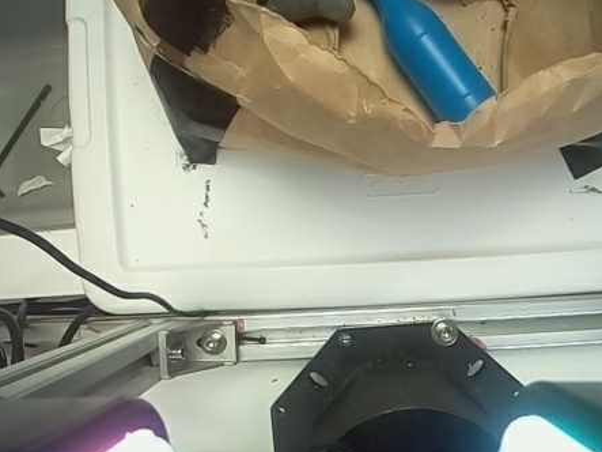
Operator: How far is point (556, 166) from me, looking through this camera?
(a) 11 inches
(b) 6 inches
(c) 19 inches
Robot: (a) 11 inches
Operator: Depth of point (320, 320) from the viewer?
(a) 4 inches
(b) 18 inches
(c) 11 inches
(d) 7 inches
Robot: (c) 11 inches
Operator: Depth reading at point (563, 300)?
(a) 17 inches
(b) 7 inches
(c) 26 inches
(d) 10 inches
Robot: (d) 10 inches
Operator: the depth at point (271, 335)?
(a) 6 inches
(b) 22 inches
(c) 11 inches
Robot: (c) 11 inches
Operator: What's the camera's distance to point (341, 312)?
(a) 5 inches
(b) 11 inches
(c) 1 inch
(d) 2 inches
Robot: (b) 11 inches
